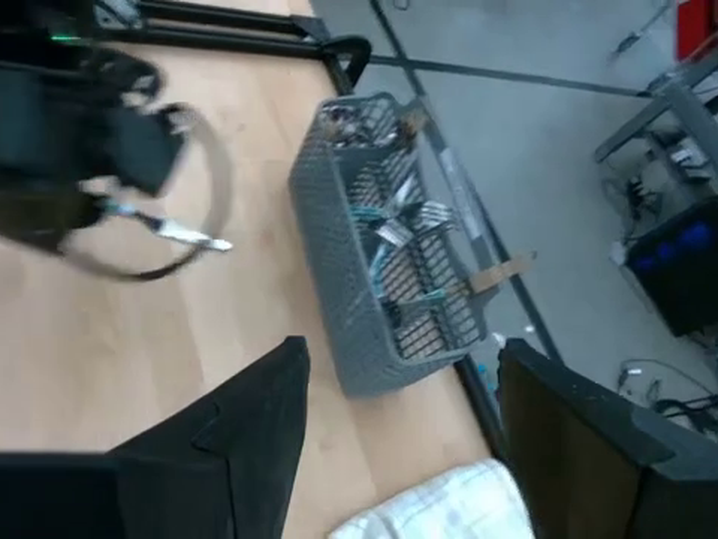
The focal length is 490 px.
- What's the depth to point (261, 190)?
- ~62.6 centimetres
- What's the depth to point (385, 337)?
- ~45.1 centimetres
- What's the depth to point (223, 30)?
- ~72.5 centimetres
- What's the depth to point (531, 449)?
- ~8.7 centimetres
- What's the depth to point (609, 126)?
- ~295.2 centimetres
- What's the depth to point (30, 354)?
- ~43.2 centimetres
